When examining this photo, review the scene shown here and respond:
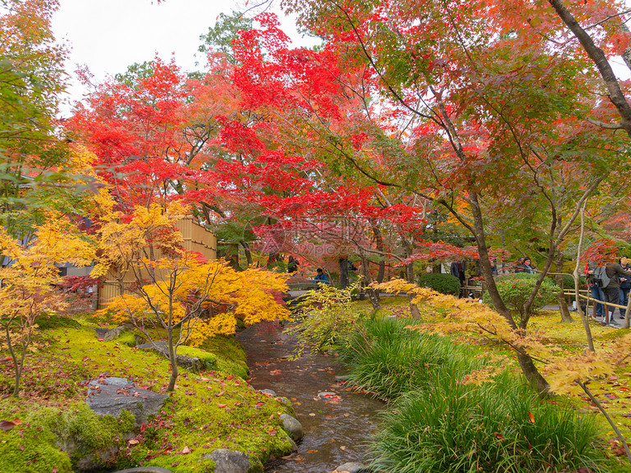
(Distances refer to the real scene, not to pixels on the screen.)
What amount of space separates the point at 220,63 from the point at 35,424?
49.8ft

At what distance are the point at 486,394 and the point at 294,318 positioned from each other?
5.02 metres

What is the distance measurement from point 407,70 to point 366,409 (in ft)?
16.6

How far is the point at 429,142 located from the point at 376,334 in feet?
13.1

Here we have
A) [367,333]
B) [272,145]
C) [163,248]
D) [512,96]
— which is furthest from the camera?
[272,145]

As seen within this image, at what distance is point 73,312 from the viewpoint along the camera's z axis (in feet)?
28.3

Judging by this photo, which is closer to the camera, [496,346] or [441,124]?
[441,124]

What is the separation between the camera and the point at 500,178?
4331 millimetres

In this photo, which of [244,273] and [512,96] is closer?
[512,96]

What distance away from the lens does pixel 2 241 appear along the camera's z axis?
13.5 feet

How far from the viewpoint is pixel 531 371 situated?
4.04 m

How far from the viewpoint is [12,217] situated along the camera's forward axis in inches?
192

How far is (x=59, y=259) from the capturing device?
495 cm

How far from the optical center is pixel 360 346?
23.2ft

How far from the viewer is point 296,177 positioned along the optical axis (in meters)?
9.70

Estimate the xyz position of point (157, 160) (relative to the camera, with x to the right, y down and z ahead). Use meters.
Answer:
(-4.58, -2.19, 9.93)

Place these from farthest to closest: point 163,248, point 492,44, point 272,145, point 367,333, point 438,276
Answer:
point 438,276 → point 272,145 → point 163,248 → point 367,333 → point 492,44

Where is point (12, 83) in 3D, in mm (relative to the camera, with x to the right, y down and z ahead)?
(-2044, -1031, 2295)

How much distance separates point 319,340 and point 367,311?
186cm

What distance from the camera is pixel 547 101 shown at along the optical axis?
12.3 feet

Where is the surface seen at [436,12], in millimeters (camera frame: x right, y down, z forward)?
(1544, -2862, 4481)

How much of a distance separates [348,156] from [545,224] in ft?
18.8
